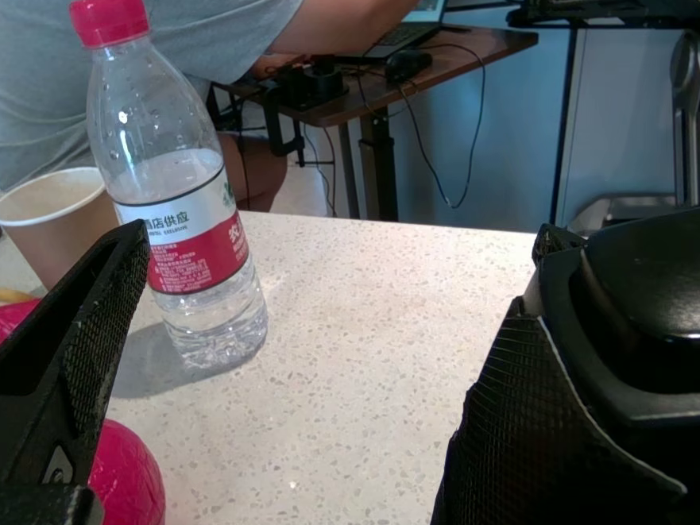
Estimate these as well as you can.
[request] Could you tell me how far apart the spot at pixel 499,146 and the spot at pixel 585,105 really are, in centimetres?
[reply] 24.5 cm
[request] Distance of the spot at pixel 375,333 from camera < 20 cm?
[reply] no
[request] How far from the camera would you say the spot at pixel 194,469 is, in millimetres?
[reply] 259 mm
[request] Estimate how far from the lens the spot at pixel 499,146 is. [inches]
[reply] 61.7 in
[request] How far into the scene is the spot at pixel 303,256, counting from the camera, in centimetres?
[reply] 41.2 cm
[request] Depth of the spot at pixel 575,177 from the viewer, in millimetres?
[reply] 1537 mm
